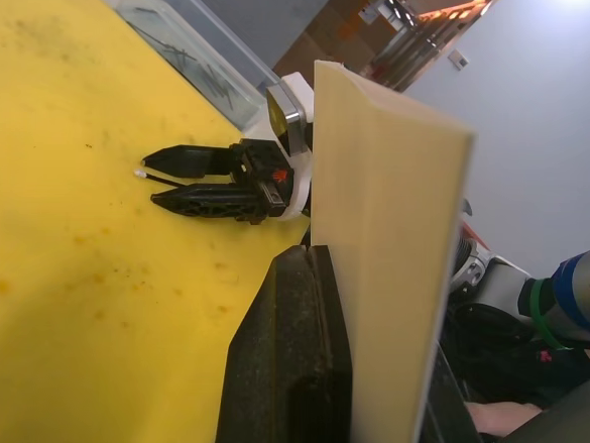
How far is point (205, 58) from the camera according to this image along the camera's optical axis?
0.421 meters

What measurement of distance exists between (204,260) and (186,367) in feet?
0.230

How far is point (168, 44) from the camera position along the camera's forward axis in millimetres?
397

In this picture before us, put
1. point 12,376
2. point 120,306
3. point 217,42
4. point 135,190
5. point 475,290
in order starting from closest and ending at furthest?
1. point 12,376
2. point 120,306
3. point 135,190
4. point 475,290
5. point 217,42

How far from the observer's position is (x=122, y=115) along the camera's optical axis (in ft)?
0.893

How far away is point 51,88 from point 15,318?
0.157 meters

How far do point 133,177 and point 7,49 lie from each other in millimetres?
105

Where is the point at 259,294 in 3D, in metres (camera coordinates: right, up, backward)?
(-0.006, -0.013, -0.073)

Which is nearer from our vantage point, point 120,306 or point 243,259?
point 120,306

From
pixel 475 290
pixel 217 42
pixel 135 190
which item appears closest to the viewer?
pixel 135 190

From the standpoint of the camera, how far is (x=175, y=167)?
0.266 m

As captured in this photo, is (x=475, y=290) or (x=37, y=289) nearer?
(x=37, y=289)

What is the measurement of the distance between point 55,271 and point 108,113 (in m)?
0.134

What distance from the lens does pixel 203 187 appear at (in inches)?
9.90

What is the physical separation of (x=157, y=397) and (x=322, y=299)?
13.7cm

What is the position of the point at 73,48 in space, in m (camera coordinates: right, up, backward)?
(-0.158, 0.123, -0.280)

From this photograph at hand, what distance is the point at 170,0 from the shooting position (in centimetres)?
41.6

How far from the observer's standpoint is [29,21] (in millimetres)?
264

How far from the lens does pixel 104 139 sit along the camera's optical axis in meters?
0.245

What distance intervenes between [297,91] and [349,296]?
0.214 m

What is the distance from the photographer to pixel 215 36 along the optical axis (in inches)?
17.31

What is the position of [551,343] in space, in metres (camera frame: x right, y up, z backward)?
(0.192, -0.091, -0.299)
